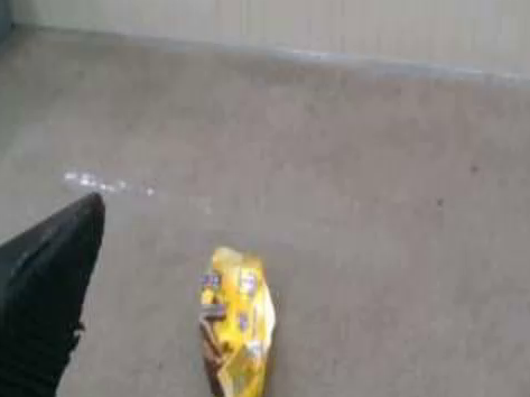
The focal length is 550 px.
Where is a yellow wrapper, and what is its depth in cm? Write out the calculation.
Location: (235, 298)
Opposite edges: (202, 350), (269, 350)
Size in the image = 269 - 202 = 67 px
Real size ≈ 6.8 cm
Depth = focal length * real size / size in the image = 550 * 6.8 / 67 = 55.8 cm
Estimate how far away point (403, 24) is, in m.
1.05
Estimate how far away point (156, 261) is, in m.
0.67
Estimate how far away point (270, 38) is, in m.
1.13
